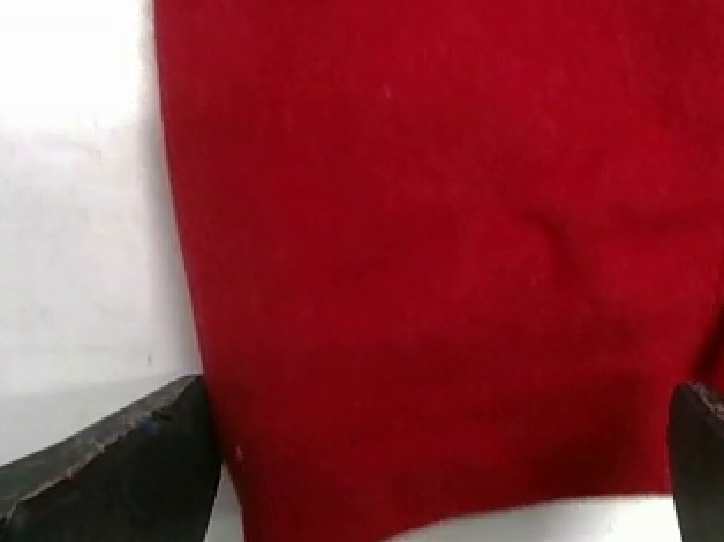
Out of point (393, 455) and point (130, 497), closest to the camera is point (130, 497).
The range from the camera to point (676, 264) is 15.7cm.
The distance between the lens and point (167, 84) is 14.0cm.
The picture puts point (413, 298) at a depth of 15.0cm.
